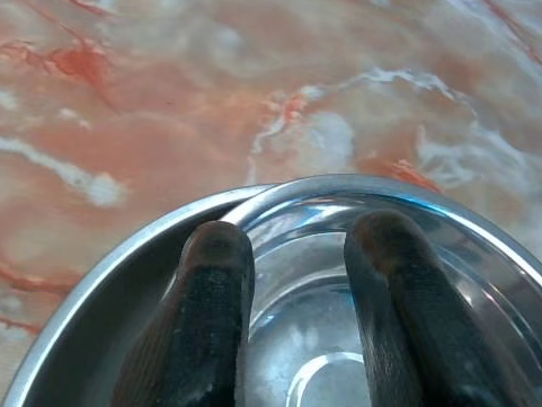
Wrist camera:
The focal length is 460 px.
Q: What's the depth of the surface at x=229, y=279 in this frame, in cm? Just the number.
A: 7.3
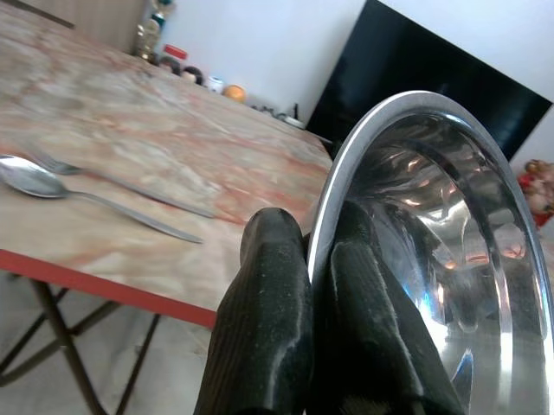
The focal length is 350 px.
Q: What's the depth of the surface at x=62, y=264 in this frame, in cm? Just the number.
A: 25.8
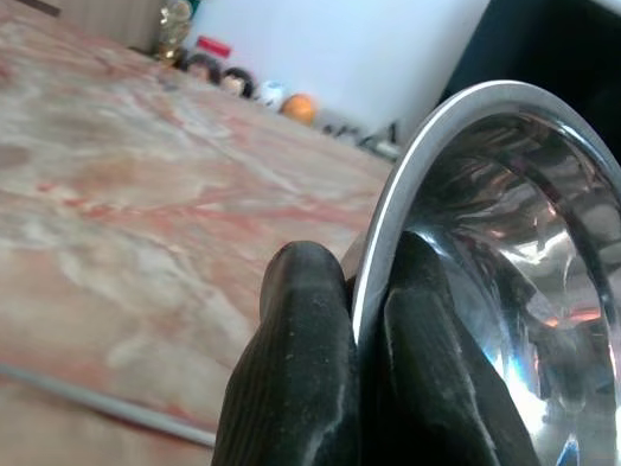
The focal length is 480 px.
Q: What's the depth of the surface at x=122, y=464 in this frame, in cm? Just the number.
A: 19.4
